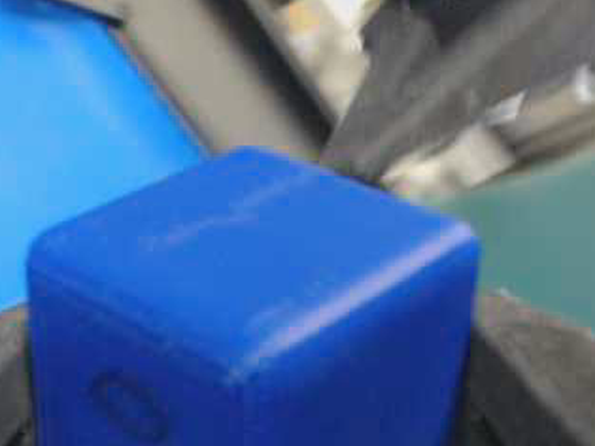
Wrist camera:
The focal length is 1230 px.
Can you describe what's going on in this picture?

A glossy blue block with rounded edges fills much of the foreground, seen very close up. Behind it, everything is blurry: a bright blue surface on the left, a green area on the right, and some grey and dark shapes with clutter near the top. The view seems tilted.

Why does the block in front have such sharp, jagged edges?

It doesn't; its edges are smooth and rounded.

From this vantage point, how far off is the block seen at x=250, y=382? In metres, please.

0.116

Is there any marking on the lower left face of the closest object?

Yes, a dark rounded outline, like an oval.

